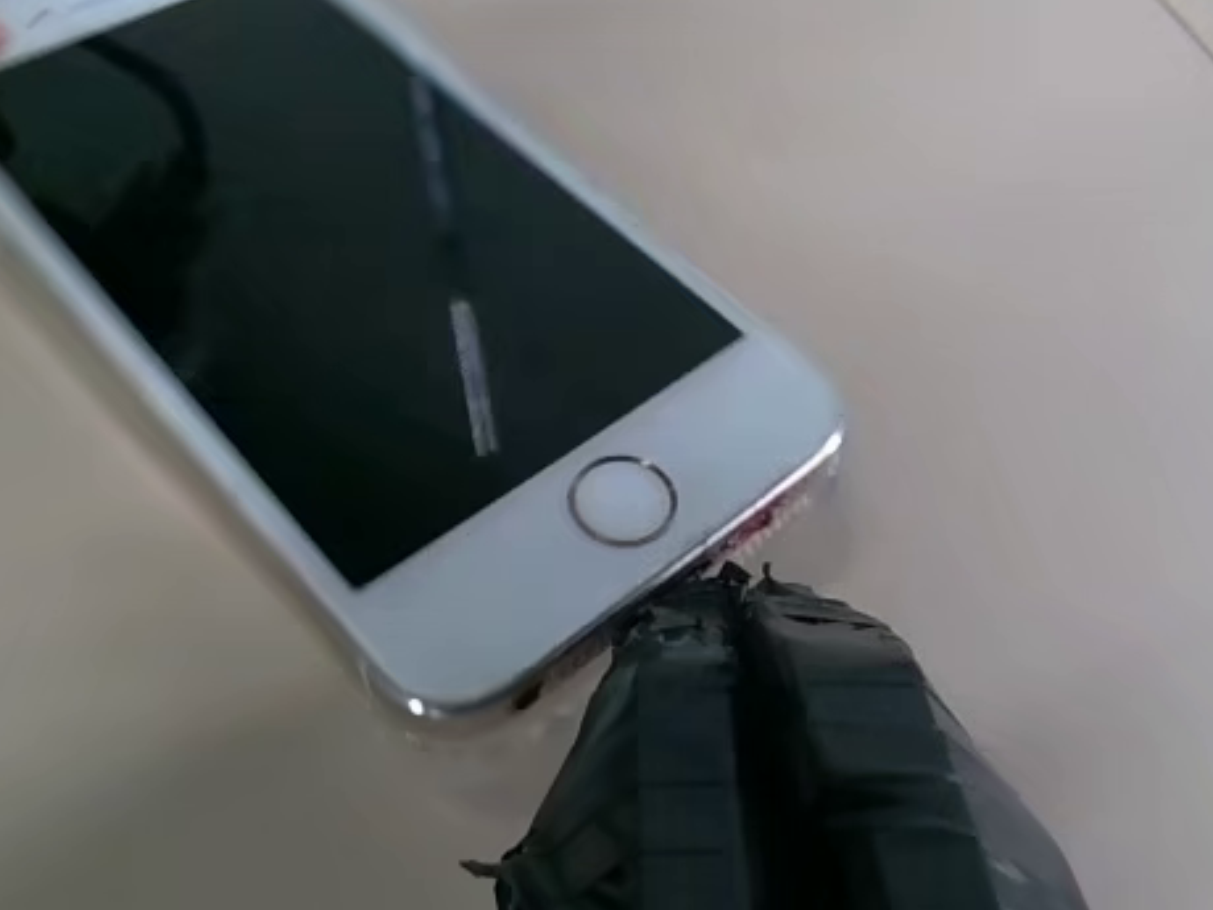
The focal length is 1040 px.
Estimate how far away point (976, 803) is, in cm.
6.3
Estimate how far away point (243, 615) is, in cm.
10.3
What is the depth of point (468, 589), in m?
0.10
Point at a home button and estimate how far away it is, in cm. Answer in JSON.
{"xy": [623, 502], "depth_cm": 10.4}
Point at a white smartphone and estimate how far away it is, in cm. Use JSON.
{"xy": [512, 460], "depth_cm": 10.6}
